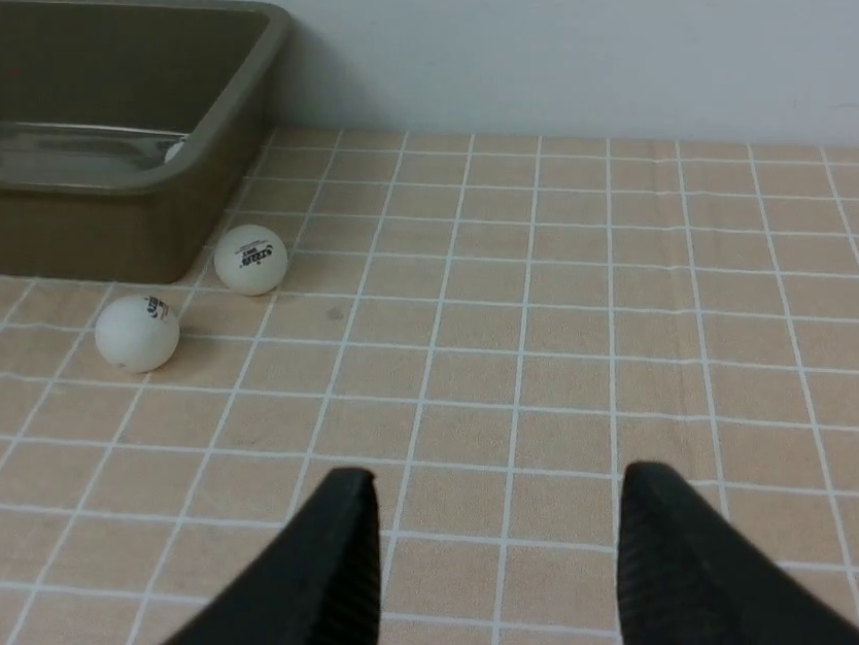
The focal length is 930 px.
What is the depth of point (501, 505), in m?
0.419
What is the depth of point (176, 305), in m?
0.530
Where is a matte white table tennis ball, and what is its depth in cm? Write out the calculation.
Position in the image: (248, 251)
Edges: (213, 260), (287, 260)
Span in the image = 287 - 213 = 74 px
Physical span ≈ 4.0 cm
Distance from the camera = focal length * physical span / span in the image = 930 * 4.0 / 74 = 50.3 cm
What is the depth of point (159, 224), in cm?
50.4
